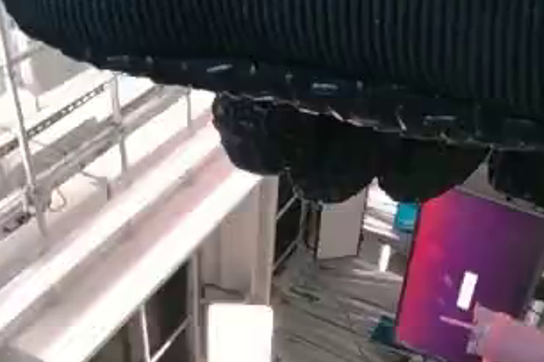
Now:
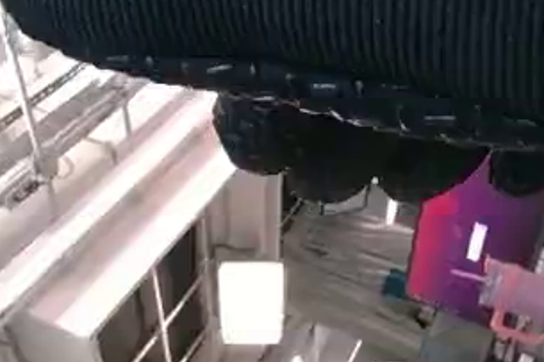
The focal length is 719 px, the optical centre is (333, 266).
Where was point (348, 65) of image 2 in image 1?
on the gripper
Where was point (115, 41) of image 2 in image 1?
on the gripper
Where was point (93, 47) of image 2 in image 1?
on the gripper
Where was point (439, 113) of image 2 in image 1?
on the gripper
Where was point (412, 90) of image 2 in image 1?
on the gripper
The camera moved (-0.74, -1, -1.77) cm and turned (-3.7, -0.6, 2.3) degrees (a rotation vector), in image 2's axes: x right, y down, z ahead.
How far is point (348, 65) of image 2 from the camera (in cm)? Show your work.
Same point in image 1: it moves with the camera, so can't triangulate
Depth ≈ 6.7 cm
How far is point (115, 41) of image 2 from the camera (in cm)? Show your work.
Same point in image 1: it moves with the camera, so can't triangulate
Depth ≈ 7.5 cm
